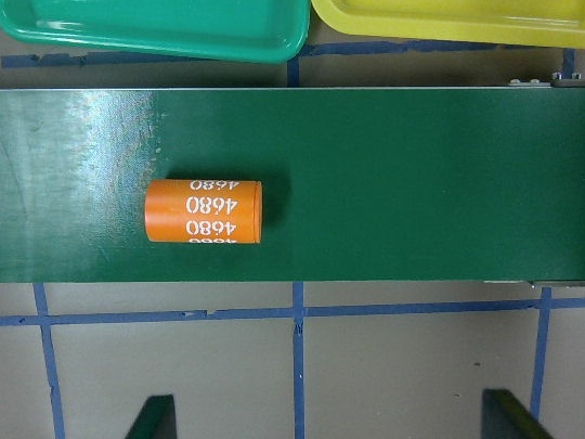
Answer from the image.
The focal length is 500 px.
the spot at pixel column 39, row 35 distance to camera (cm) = 40.2
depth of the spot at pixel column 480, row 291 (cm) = 48.5
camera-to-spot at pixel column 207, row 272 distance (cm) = 40.3
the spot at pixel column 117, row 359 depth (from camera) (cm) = 49.9
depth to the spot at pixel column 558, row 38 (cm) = 40.1
